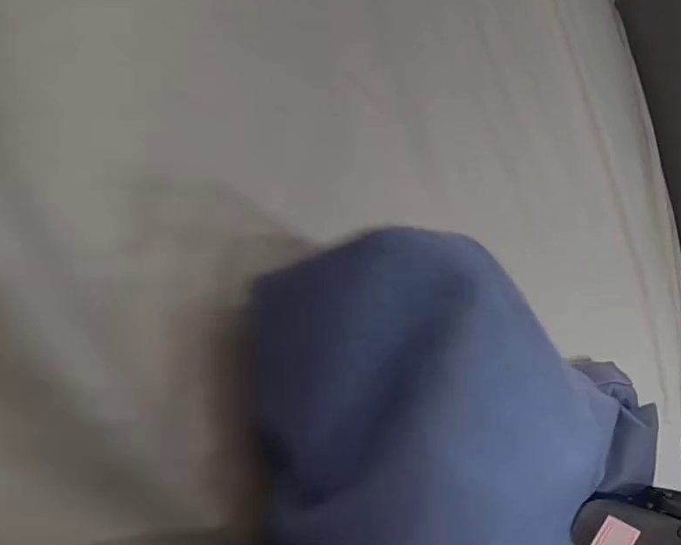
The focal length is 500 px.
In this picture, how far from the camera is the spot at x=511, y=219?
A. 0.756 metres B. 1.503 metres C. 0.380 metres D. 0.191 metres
D
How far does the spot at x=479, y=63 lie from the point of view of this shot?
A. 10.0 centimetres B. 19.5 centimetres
B
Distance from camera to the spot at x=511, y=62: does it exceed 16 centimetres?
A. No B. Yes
B
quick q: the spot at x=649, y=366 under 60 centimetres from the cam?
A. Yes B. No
A
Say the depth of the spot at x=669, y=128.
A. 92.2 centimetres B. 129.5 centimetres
A
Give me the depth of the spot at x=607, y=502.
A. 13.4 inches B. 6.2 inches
B
